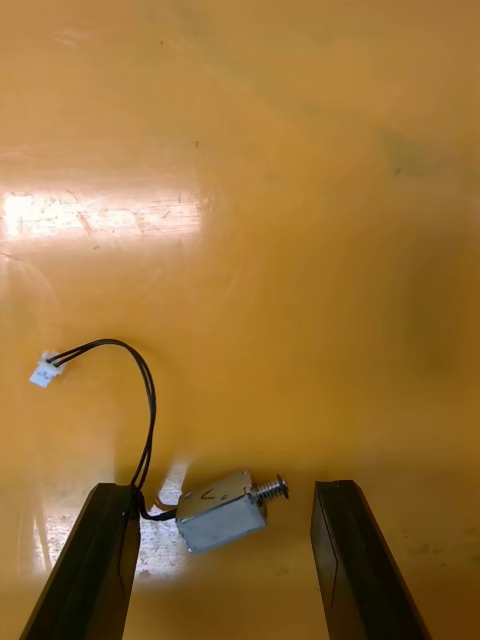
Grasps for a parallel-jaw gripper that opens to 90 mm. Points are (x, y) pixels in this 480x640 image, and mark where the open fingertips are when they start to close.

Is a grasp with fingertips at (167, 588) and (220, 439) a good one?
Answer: No

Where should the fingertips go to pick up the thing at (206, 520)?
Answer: [[205, 443], [262, 546]]

